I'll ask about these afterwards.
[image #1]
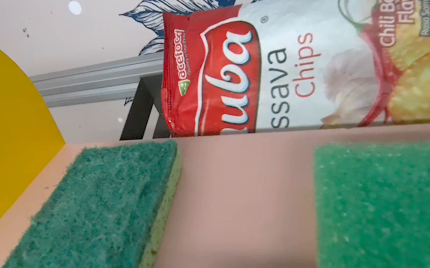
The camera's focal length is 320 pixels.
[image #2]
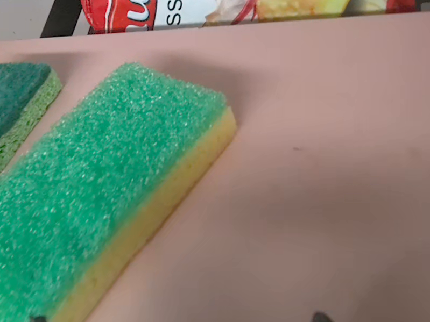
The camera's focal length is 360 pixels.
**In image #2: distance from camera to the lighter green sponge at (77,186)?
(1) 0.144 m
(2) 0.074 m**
1

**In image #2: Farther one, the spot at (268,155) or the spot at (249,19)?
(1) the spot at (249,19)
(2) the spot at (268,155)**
1

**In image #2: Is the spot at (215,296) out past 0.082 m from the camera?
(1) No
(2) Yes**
2

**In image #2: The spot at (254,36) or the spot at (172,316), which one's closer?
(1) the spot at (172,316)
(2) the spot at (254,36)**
1

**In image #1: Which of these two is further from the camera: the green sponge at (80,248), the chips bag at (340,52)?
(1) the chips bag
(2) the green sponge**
1

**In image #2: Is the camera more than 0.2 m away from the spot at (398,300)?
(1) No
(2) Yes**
1

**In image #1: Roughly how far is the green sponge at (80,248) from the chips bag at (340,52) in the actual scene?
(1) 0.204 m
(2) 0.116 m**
1

